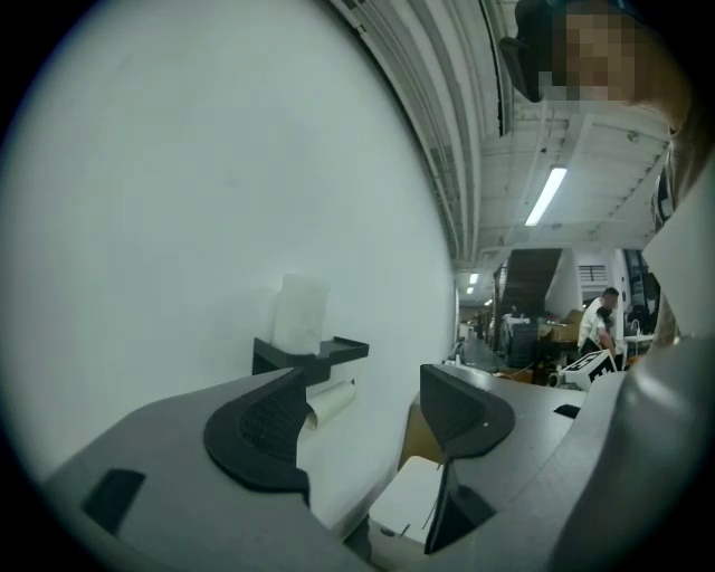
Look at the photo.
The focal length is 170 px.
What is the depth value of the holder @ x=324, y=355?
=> 0.21m.
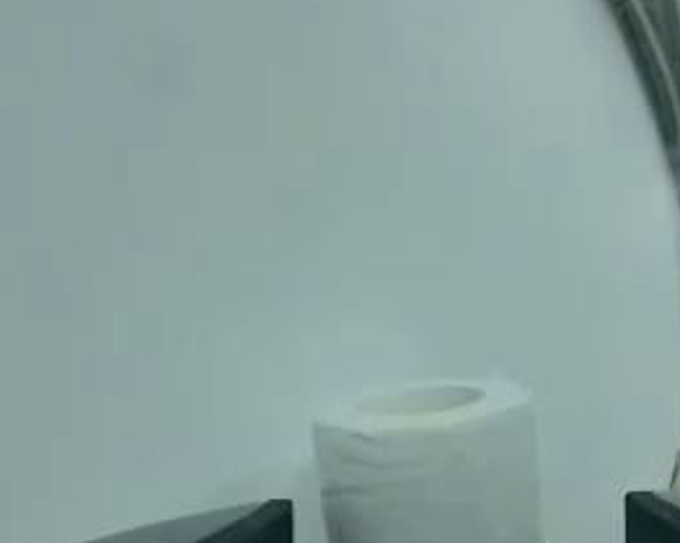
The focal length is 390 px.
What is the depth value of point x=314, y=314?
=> 0.15m.
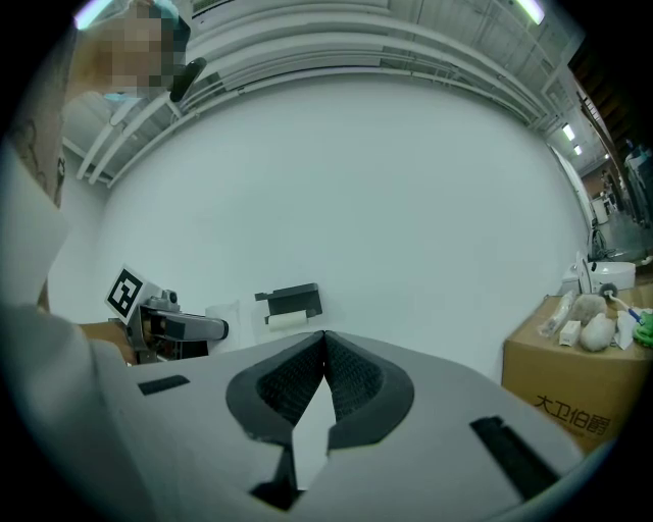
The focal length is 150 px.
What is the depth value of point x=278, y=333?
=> 0.46m.
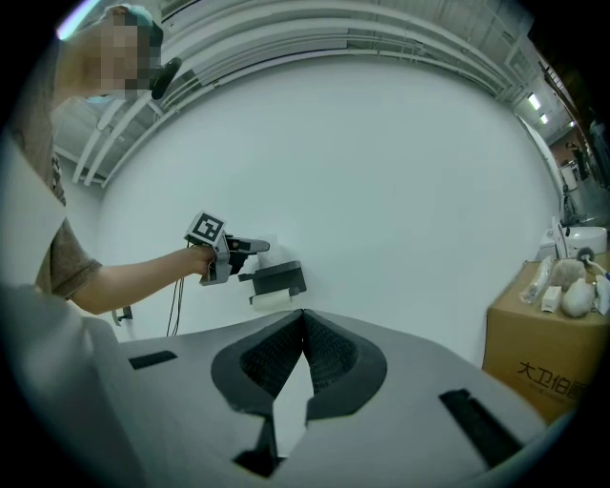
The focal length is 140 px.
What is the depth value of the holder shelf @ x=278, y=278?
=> 0.45m.
